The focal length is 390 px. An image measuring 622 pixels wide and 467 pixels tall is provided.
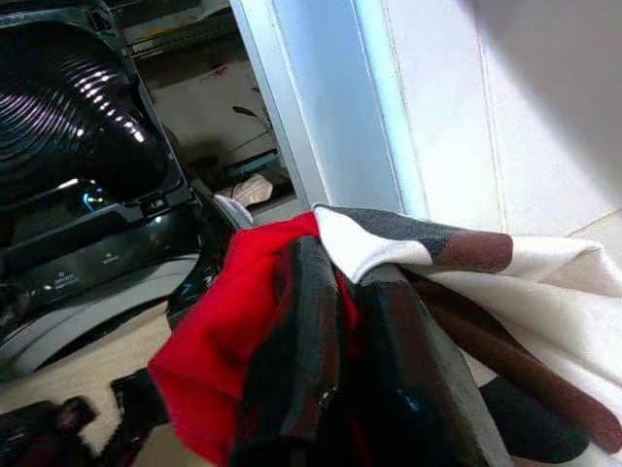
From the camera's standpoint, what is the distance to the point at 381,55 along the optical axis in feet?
0.675

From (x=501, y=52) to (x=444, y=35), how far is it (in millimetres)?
39

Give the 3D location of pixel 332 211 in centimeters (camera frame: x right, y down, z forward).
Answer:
(0.6, -0.5, 10.6)

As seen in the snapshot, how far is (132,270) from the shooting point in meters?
0.645

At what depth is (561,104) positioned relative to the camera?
0.244 meters

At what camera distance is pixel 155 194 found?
0.627 meters

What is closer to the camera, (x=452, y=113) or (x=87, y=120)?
(x=452, y=113)

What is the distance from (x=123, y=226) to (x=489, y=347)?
63.7 centimetres

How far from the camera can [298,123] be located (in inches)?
13.28

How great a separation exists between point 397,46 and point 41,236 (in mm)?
603

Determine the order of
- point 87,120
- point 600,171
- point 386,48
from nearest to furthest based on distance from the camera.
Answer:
point 386,48 → point 600,171 → point 87,120

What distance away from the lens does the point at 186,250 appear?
664 millimetres

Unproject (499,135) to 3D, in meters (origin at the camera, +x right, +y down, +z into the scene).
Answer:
(0.113, -0.056, 0.238)

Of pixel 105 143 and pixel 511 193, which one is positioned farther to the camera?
pixel 105 143

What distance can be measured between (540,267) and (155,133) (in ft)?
2.029

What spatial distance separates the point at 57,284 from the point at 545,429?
0.691m

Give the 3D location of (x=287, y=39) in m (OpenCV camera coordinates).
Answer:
(-0.019, -0.147, 0.306)

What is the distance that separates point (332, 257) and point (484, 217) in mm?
195

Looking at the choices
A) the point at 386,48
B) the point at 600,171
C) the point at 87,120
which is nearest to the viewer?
the point at 386,48

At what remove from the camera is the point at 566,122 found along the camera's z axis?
249 millimetres

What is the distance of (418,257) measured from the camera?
8.1cm

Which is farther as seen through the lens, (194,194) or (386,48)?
(194,194)

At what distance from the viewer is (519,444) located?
8.1cm
